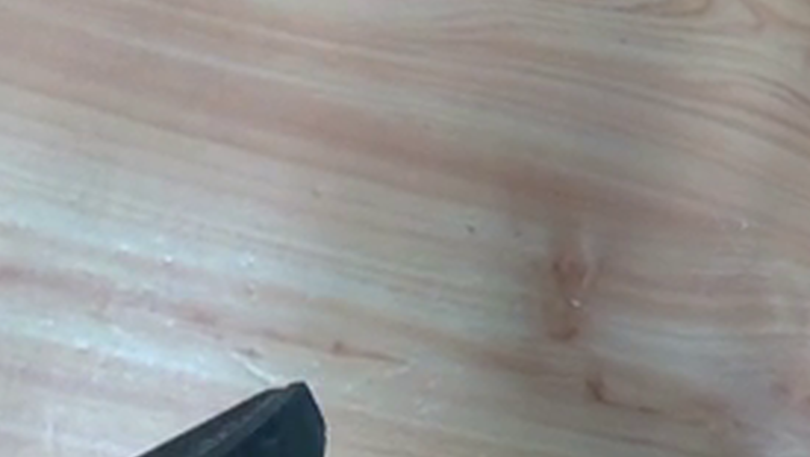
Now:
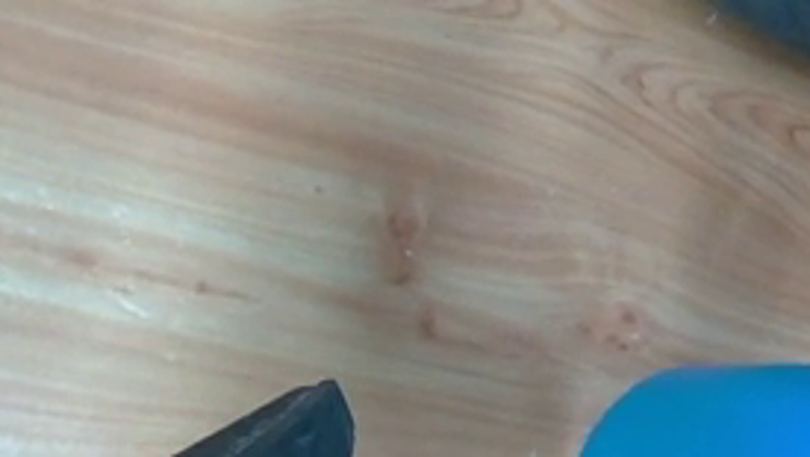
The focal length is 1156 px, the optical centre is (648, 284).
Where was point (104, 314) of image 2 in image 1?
[229, 380]
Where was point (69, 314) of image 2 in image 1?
[190, 381]
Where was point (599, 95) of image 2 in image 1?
[803, 106]
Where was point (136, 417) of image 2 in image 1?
out of view
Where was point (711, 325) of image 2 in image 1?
out of view
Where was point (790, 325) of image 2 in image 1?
out of view
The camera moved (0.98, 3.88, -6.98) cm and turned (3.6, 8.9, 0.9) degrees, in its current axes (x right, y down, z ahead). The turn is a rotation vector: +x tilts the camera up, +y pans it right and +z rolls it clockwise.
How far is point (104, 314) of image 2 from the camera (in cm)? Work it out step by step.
Match in image 1: (229, 380)
Lens distortion: small
With the camera's turn undone = (229, 380) rotated by (-3.6, -8.9, -0.9) degrees = (10, 472)
Parallax in y = 472 - 314 = 158 px
Pixels from centre = 472 - 284 = 188 px
Depth = (focal length · move down - pixels from centre · move ahead) / parallax = (1156 · 3.88 - 188 · (-6.98)) / 158 = (4485.28 - (-1312.24)) / 158 = 5797.52 / 158 = 36.7 cm
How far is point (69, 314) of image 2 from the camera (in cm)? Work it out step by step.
Match in image 1: (190, 381)
Lens distortion: small
With the camera's turn undone = (190, 381) rotated by (-3.6, -8.9, -0.9) degrees = (-36, 475)
Parallax in y = 475 - 314 = 161 px
Pixels from centre = 475 - 284 = 191 px
Depth = (focal length · move down - pixels from centre · move ahead) / parallax = (1156 · 3.88 - 191 · (-6.98)) / 161 = (4485.28 - (-1333.18)) / 161 = 5818.46 / 161 = 36.1 cm
